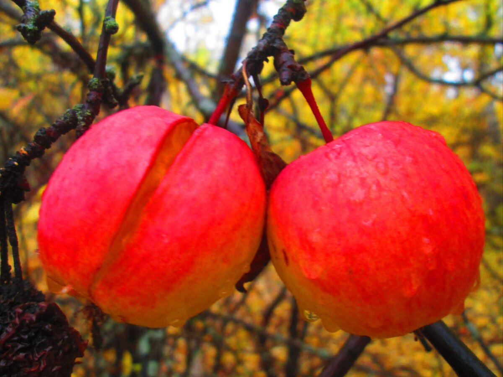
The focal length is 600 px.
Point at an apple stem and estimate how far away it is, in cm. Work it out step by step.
Position in the image: (314, 107)
Edges: (301, 80), (330, 141)
Size in the image = √((330 - 301)² + (141 - 80)²) = 68 px
Real size ≈ 1.8 cm
Depth = focal length · real size / size in the image = 600 · 1.8 / 68 = 15.9 cm
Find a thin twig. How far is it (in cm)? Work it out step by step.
Position in the image: (12, 234)
Edges: (6, 192), (19, 279)
Size in the image = √((19 - 6)² + (279 - 192)²) = 88 px
Real size ≈ 2.1 cm
Depth = focal length · real size / size in the image = 600 · 2.1 / 88 = 14.3 cm
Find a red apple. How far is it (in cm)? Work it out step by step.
Position in the image: (151, 216)
Edges: (44, 263), (257, 170)
Size in the image = √((257 - 44)² + (263 - 170)²) = 232 px
Real size ≈ 5.2 cm
Depth = focal length · real size / size in the image = 600 · 5.2 / 232 = 13.4 cm
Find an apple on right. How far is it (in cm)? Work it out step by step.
Position in the image: (377, 231)
Edges: (270, 243), (483, 218)
Size in the image = √((483 - 270)² + (243 - 218)²) = 214 px
Real size ≈ 4.8 cm
Depth = focal length · real size / size in the image = 600 · 4.8 / 214 = 13.5 cm
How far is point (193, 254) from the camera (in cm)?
13.1
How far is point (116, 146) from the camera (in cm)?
13.5
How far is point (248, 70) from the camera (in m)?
0.155
